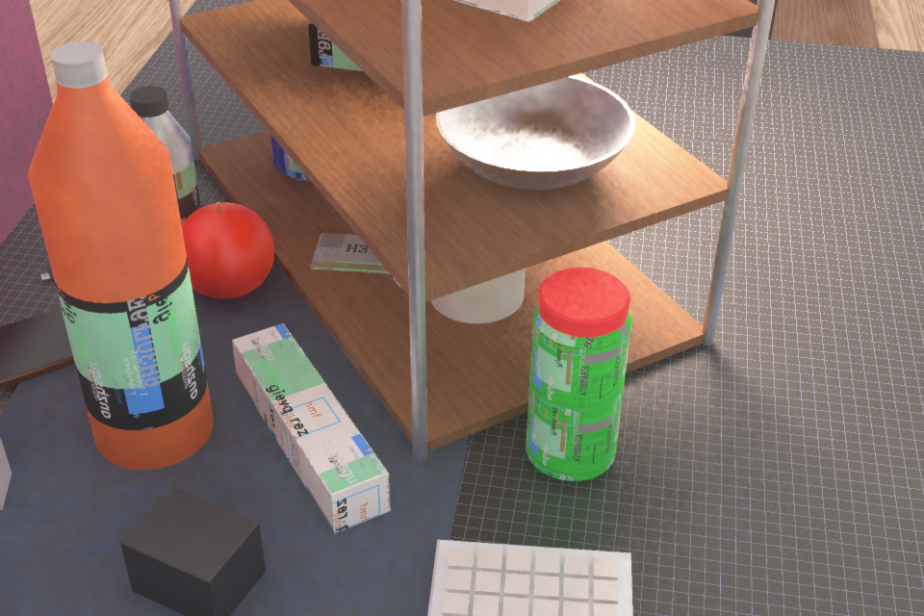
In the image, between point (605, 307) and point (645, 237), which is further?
point (645, 237)

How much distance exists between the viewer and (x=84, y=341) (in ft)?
2.689

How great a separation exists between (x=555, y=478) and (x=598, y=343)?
0.135 m

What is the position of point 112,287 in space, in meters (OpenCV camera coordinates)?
(-0.225, -0.013, 0.784)

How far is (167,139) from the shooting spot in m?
1.016

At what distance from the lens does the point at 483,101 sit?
95.9cm

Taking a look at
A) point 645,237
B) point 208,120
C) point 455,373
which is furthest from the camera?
point 208,120

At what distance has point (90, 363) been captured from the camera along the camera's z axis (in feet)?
2.726

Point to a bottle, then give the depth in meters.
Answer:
[120,269], 0.777 meters

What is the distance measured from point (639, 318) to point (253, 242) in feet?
1.069

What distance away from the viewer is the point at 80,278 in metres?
0.782

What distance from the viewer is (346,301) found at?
3.374 ft

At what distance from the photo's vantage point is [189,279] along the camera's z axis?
83.9cm

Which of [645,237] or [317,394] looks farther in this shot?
[645,237]

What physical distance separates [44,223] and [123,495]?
21.2 cm

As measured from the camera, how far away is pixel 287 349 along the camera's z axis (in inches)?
36.75

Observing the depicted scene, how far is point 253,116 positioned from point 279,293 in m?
0.311

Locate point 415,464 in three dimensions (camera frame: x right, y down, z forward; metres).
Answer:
(-0.034, 0.115, 0.895)
